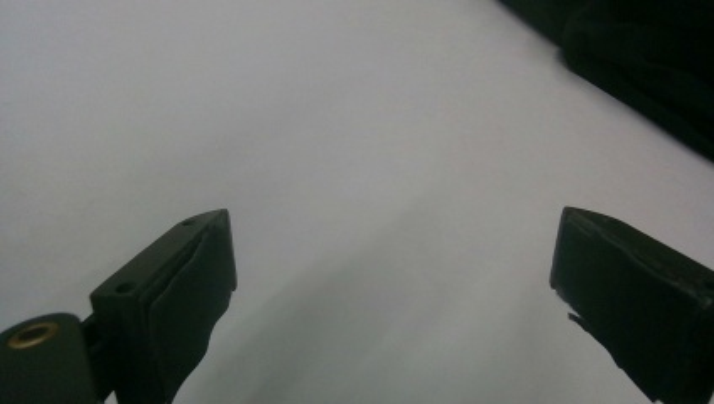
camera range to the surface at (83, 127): 16.1 centimetres
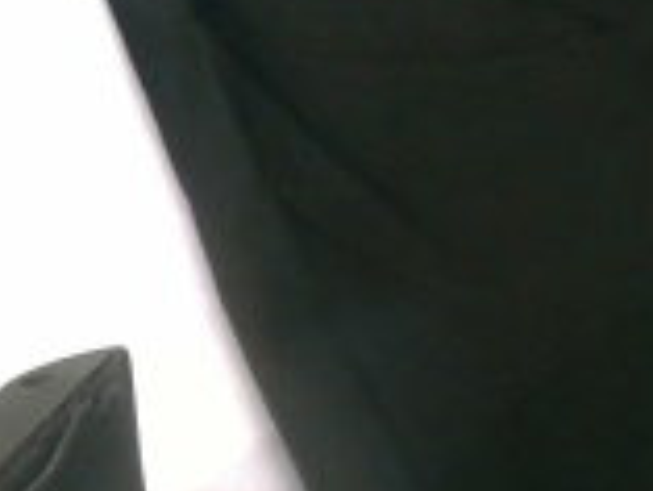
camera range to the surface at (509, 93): 16.0 centimetres
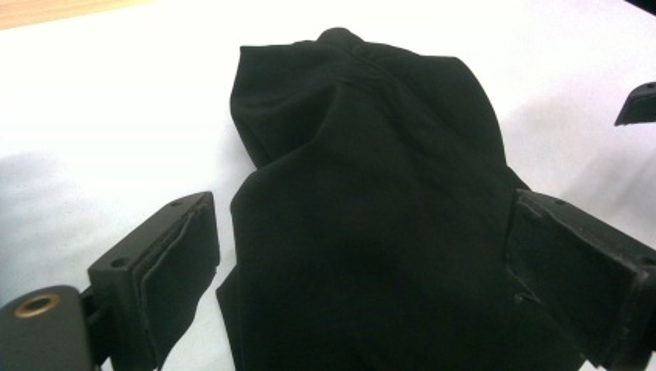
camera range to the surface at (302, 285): 17.2 centimetres
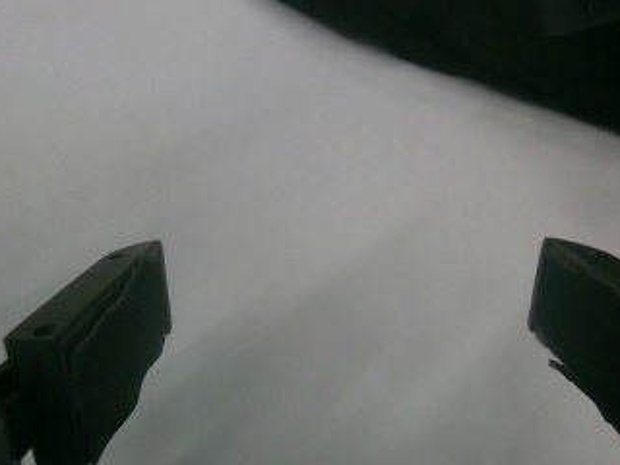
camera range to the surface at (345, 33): 21.1 centimetres
